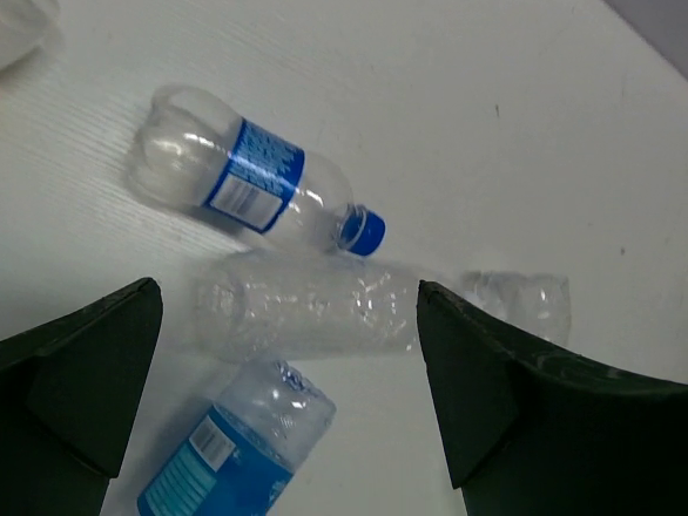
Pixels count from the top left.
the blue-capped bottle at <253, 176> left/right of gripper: Left
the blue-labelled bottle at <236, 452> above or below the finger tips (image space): Below
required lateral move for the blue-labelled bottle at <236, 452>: Left
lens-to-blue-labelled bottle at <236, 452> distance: 24.2 centimeters
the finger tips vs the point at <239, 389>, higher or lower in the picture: Higher
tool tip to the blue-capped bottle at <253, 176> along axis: 9.9 centimeters
